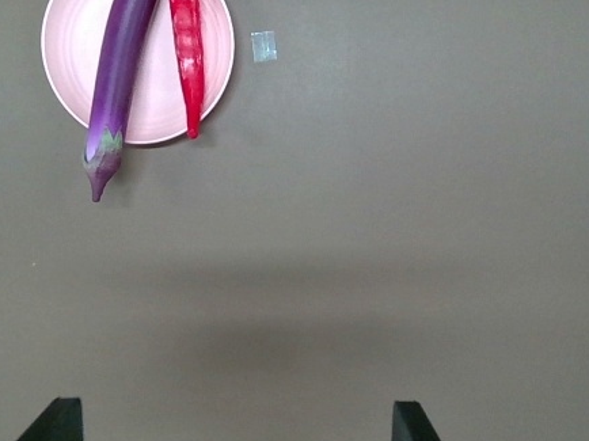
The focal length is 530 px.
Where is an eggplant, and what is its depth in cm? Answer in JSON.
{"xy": [135, 3], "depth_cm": 51.3}
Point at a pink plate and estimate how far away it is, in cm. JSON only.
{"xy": [76, 12], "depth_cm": 53.9}
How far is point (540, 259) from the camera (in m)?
0.564
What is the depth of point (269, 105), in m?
0.556
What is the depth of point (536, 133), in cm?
54.8
